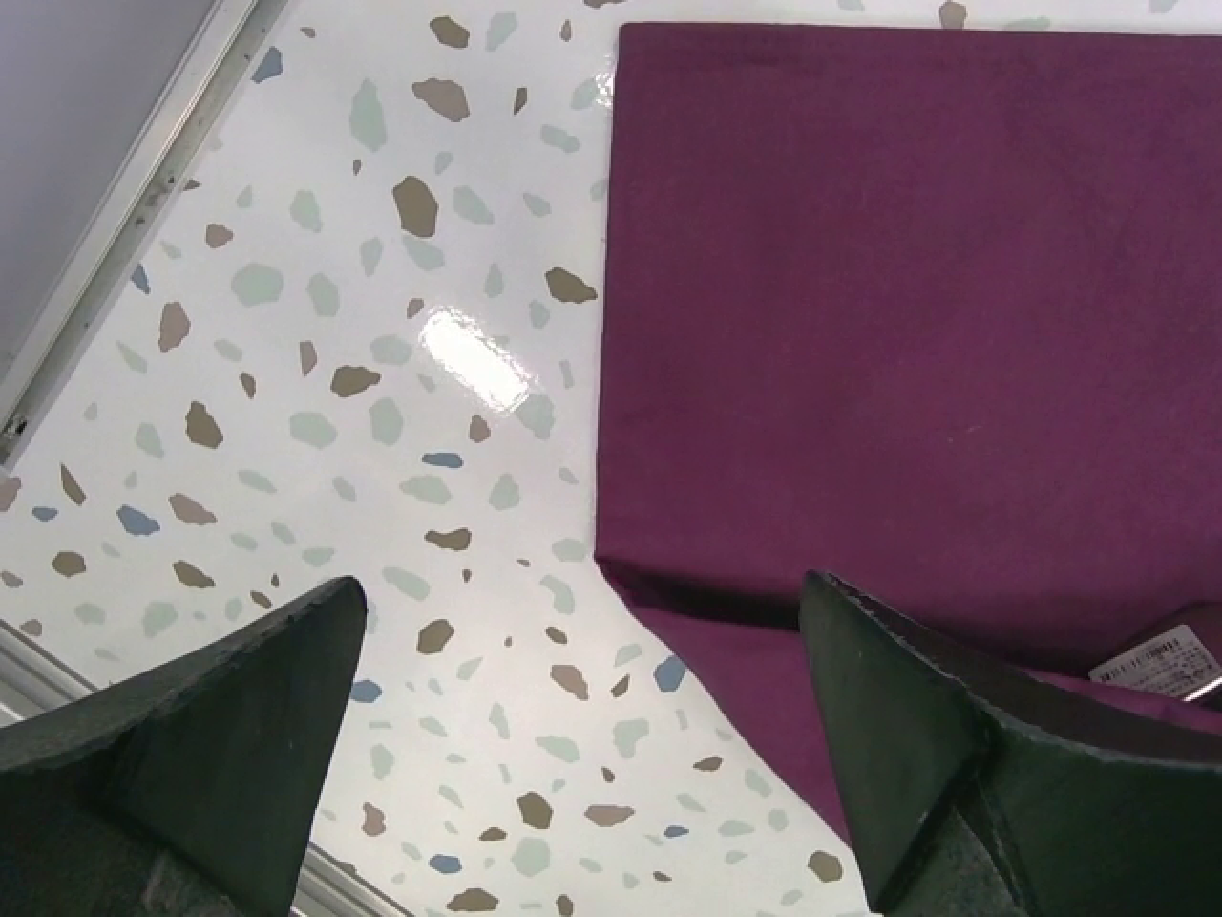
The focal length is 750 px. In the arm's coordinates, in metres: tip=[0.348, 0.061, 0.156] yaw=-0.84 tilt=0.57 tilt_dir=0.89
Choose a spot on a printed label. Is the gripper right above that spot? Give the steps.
Printed label: at (1156, 660)
Spot straight below the gripper: (633, 427)
Gap right in the image ≈ 0.196 m
Gap up in the image ≈ -0.079 m
Image right, in the arm's axes = (cos(yaw), sin(yaw)) = (cos(-0.84), sin(-0.84)) = (0.667, -0.745)
Image up, in the arm's axes = (-sin(yaw), cos(yaw)) = (0.745, 0.667)
Move = gap right · image right + gap up · image up = 0.196 · (0.667, -0.745) + (-0.079) · (0.745, 0.667) = (0.072, -0.199) m
New position = tip + move = (0.348, 0.061) + (0.072, -0.199) = (0.420, -0.138) m
Distance to move = √(0.072² + (-0.199)²) = 0.212 m
Lined up (within 0.02 m)? 0.212 ≥ 0.02, so no
